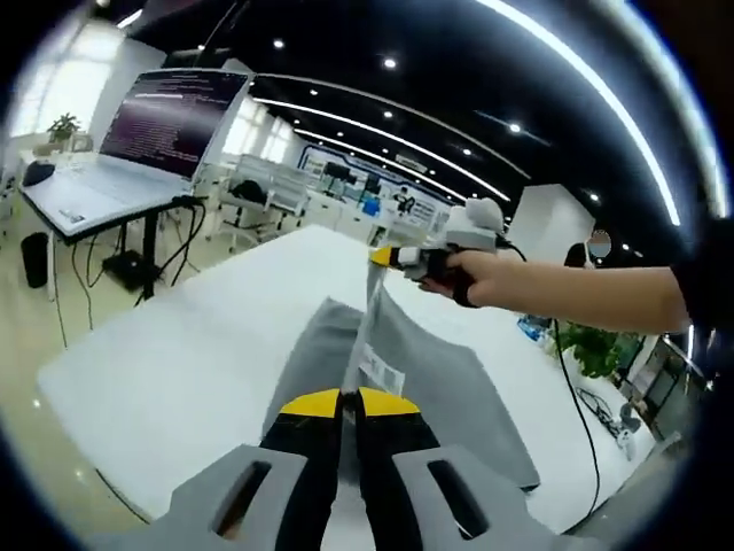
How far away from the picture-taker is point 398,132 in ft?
14.974

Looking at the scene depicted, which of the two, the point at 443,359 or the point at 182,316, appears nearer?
the point at 182,316

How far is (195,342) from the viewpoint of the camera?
0.225 metres

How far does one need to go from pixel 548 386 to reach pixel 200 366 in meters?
0.810

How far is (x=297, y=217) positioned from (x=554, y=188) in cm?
392.2

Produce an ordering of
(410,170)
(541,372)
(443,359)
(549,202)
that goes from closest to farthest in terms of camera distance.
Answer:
(443,359), (541,372), (549,202), (410,170)

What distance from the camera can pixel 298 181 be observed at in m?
2.663

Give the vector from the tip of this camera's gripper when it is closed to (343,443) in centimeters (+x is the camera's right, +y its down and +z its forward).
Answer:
(-1.3, 10.6, 6.9)

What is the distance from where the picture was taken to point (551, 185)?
288.0 centimetres

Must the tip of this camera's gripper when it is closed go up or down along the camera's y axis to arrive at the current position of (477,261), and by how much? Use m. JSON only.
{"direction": "up", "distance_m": 0.071}

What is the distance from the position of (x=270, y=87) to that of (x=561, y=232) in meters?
6.128

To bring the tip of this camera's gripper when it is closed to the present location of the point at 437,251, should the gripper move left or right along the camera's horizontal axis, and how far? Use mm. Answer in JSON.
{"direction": "right", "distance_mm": 101}

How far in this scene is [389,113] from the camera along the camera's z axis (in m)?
3.940

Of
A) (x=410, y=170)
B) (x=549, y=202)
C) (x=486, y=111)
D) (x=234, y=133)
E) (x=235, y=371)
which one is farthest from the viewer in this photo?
(x=410, y=170)

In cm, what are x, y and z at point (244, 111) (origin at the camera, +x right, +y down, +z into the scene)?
(-254.6, -370.0, 399.8)

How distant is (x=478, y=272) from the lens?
0.251 meters

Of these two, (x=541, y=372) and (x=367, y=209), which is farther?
(x=367, y=209)

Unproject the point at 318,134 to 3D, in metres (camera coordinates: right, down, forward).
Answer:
(-1.039, -3.602, 5.261)

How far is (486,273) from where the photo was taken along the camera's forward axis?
0.792ft

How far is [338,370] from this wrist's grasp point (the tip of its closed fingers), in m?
0.186

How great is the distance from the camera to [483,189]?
5.065 meters

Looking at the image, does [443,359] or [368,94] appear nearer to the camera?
[443,359]

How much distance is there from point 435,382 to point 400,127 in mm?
5269

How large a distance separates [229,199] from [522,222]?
4.328 m

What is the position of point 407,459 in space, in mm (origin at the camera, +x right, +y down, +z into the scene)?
(14, 53, 56)

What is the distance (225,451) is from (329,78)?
4.676m

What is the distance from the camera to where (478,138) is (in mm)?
3172
